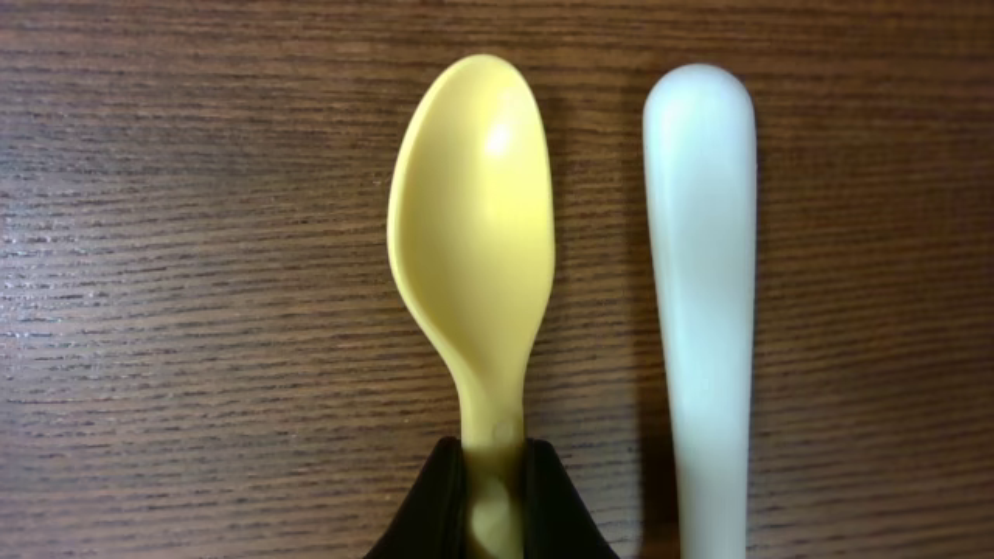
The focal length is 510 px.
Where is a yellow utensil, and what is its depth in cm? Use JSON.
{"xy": [471, 241], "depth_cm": 9.1}
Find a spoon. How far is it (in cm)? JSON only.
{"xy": [699, 126], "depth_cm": 9.5}
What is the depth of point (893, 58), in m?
0.11
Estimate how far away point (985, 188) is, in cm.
11.1
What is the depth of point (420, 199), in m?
0.09
